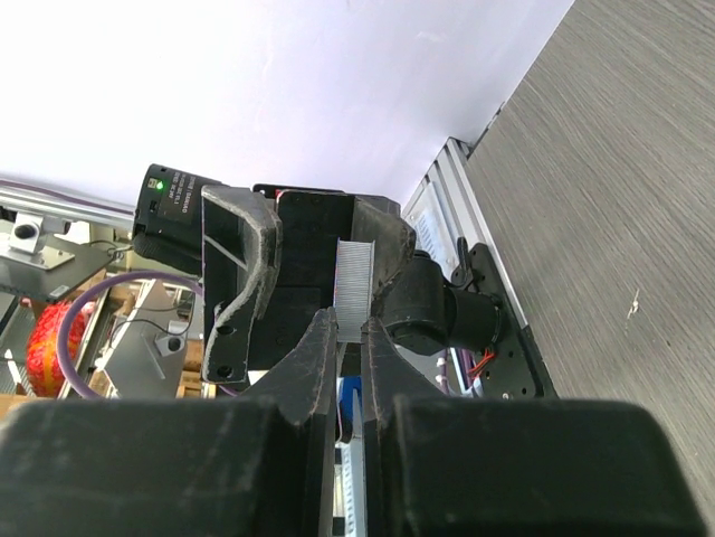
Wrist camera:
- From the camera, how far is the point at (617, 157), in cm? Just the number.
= 37.1
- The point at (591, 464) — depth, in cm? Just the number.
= 3.1
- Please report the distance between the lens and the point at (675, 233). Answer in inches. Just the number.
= 12.3
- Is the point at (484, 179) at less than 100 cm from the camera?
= yep
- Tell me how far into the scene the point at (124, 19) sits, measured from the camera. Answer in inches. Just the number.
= 19.9
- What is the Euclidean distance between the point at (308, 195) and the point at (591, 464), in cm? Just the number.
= 20.2
